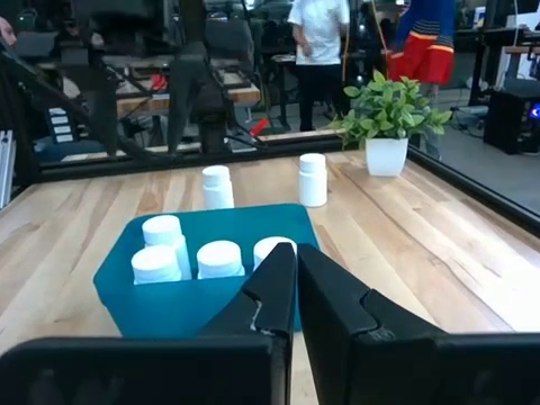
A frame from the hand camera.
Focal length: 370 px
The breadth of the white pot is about 6.1 centimetres.
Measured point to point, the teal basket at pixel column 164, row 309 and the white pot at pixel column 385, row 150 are 44.7 centimetres apart.
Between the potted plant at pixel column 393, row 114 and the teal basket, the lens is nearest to the teal basket.
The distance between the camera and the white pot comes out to 59.7 centimetres.
